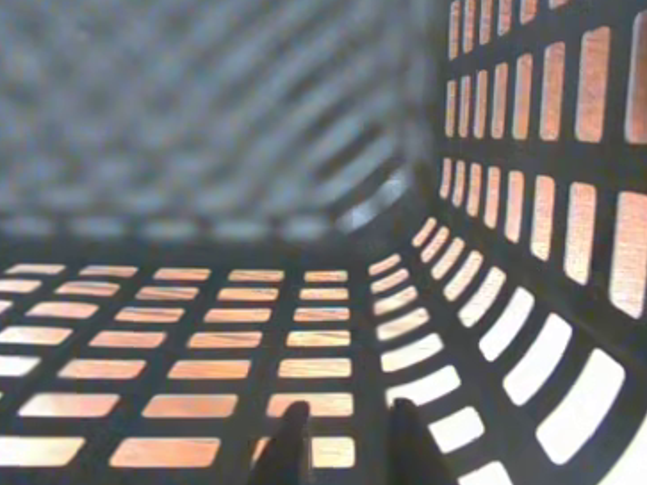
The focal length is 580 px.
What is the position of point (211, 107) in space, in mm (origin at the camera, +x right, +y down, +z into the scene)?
(-56, -68, 291)

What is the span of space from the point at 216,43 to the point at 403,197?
121 millimetres

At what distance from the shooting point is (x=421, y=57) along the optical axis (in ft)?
0.917

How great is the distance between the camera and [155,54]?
0.288 meters

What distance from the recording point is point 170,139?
0.296 m

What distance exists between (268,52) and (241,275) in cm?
11.0

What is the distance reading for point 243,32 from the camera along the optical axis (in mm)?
283

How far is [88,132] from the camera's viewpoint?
11.71 inches

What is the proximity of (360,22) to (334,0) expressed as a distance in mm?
17

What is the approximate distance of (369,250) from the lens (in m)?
0.299

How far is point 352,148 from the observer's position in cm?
29.1

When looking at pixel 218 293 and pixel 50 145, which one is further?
pixel 50 145

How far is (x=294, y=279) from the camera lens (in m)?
0.281

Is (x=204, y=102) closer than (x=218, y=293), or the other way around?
(x=218, y=293)

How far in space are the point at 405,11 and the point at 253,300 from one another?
0.156 meters

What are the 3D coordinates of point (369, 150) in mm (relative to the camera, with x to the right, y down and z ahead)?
(24, -47, 290)
